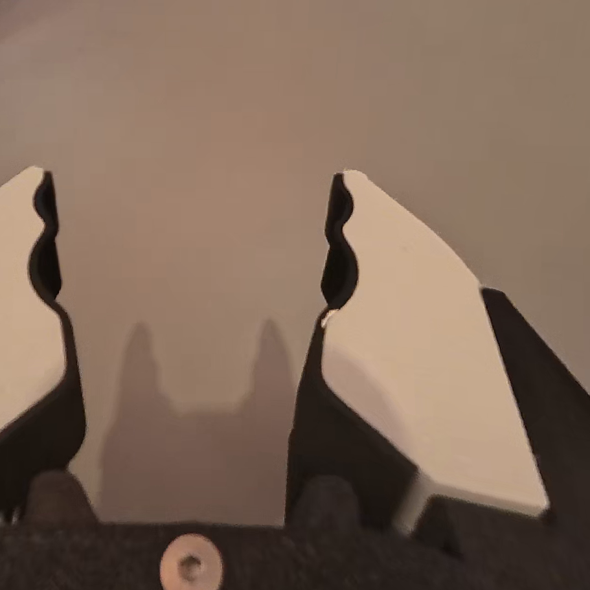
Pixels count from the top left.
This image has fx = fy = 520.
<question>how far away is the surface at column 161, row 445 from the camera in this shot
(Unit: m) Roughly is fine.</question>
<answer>roughly 0.34 meters</answer>
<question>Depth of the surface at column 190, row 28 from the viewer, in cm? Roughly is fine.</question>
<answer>roughly 44 centimeters</answer>
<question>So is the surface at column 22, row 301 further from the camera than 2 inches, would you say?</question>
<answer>yes</answer>
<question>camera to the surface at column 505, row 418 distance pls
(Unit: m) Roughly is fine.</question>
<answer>roughly 0.08 meters</answer>
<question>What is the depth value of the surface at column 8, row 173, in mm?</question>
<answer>roughly 404 millimeters</answer>
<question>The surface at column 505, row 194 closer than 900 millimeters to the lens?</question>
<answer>yes</answer>
